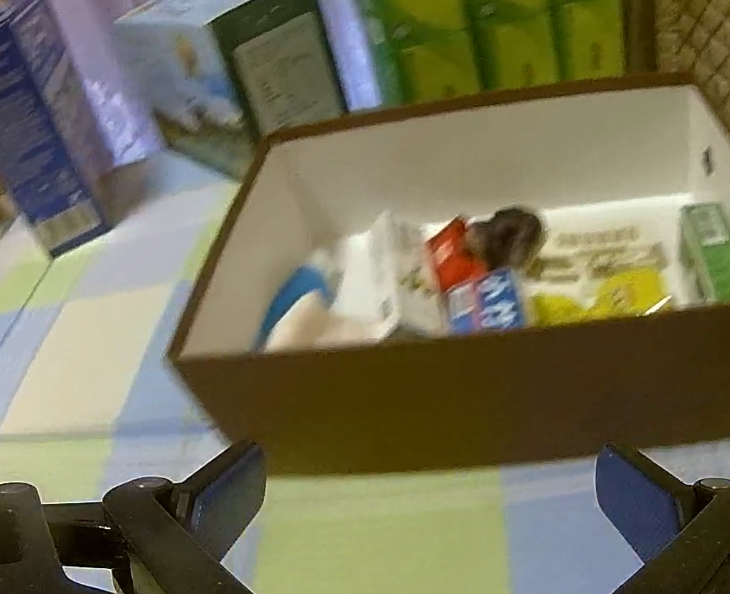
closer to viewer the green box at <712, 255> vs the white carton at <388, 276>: green box
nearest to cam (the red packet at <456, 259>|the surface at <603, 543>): surface at <603, 543>
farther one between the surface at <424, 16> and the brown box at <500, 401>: surface at <424, 16>
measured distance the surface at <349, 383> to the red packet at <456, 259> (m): 0.17
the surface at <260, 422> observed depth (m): 0.34
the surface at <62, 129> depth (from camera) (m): 0.61
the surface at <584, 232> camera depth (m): 0.47
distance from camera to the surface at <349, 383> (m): 0.30
